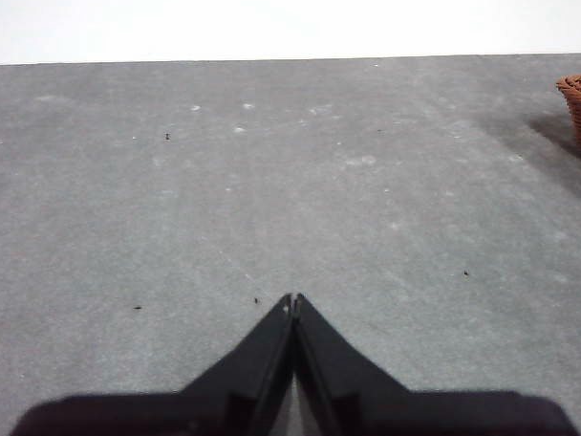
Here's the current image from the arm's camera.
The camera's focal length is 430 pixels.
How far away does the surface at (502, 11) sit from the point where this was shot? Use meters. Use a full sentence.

The estimated depth of the surface at (502, 11) from the camera is 0.725 m.

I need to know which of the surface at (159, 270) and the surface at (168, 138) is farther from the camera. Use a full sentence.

Of the surface at (159, 270) and the surface at (168, 138), the more distant from the viewpoint is the surface at (168, 138).

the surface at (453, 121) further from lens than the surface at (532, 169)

yes

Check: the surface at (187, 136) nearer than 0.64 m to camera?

yes

